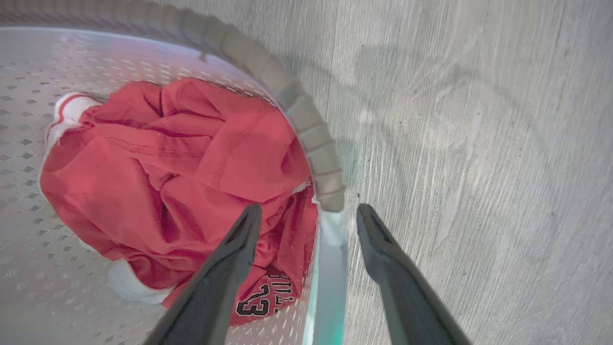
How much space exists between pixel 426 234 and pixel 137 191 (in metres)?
0.264

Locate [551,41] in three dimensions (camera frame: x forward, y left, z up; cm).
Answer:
(18.9, -21.4, 11.1)

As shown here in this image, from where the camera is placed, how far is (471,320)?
0.255 m

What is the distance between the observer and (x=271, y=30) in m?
0.223

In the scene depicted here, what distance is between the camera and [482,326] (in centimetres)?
25.4

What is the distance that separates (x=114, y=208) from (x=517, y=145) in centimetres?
35.4

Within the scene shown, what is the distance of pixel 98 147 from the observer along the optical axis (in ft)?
0.594

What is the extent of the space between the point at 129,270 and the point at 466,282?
0.323m

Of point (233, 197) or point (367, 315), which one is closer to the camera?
point (233, 197)

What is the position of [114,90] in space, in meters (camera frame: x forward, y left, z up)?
(0.192, 0.158, 0.067)

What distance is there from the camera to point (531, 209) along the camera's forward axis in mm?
218

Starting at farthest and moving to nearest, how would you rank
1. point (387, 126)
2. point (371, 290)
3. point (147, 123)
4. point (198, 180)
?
1. point (371, 290)
2. point (387, 126)
3. point (147, 123)
4. point (198, 180)

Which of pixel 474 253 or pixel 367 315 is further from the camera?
pixel 367 315

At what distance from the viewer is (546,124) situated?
20.2 centimetres

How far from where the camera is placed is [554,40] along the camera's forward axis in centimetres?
18.9

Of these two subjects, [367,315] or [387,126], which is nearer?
[387,126]

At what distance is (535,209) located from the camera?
21.8 cm

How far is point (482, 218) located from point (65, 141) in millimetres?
385

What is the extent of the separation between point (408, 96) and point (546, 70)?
0.390ft

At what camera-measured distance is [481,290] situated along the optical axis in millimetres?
244

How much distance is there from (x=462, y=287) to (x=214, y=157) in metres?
0.279

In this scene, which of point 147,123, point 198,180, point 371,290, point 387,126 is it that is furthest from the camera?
point 371,290

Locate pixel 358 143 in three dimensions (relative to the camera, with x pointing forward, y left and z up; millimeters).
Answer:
(232, -53, 27)
